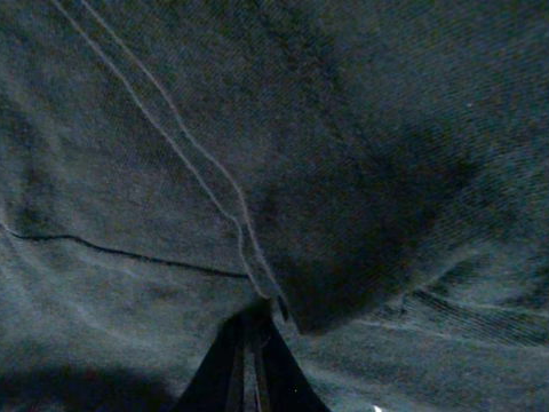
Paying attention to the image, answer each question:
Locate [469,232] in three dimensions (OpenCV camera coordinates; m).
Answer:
(0.036, 0.005, 0.070)

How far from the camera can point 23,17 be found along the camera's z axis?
0.240 ft

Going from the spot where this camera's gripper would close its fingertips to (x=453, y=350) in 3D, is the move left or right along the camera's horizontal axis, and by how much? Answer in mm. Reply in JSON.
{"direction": "right", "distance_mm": 47}

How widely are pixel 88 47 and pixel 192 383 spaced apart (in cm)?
6.8

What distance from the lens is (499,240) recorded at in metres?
0.070

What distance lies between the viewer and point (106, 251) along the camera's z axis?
9.1 centimetres

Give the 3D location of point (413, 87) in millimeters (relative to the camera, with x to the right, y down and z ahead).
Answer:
(24, -20, 64)

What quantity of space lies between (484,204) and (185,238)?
0.062 meters

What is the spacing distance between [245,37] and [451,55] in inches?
1.37

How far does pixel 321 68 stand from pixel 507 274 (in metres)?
0.052

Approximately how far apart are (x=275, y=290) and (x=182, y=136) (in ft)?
0.132

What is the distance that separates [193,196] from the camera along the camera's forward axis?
0.269 ft

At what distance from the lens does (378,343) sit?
0.293 feet

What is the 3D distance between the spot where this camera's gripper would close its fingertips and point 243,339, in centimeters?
0.2

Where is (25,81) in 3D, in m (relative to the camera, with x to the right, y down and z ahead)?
(-0.055, -0.027, 0.078)

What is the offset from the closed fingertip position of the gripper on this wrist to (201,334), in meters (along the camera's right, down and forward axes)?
(-0.013, 0.001, 0.005)

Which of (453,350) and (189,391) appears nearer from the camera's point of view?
(189,391)

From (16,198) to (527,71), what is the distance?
4.33 inches

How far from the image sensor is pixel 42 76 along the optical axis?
0.077m

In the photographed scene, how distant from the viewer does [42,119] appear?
8.1 cm

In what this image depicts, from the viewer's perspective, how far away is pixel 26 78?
78 mm

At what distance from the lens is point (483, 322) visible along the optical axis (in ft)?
0.256
